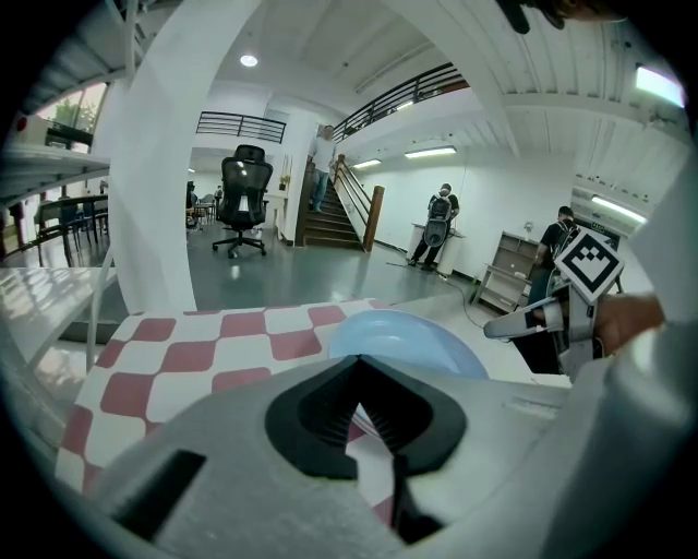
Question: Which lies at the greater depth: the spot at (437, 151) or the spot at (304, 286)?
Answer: spot at (437, 151)

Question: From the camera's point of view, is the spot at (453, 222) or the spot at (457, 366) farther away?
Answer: spot at (453, 222)

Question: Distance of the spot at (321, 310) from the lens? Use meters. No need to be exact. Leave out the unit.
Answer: 0.4

